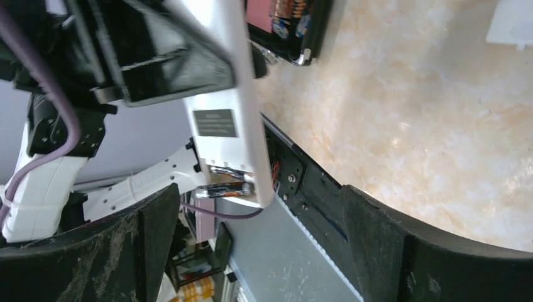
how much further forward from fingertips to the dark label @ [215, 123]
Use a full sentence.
The dark label @ [215, 123] lies ahead of the gripper tips, along the gripper axis, by 1.6 inches.
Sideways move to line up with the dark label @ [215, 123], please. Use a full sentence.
The TCP must translate sideways to align with the dark label @ [215, 123], by 1.0 inches to the left.
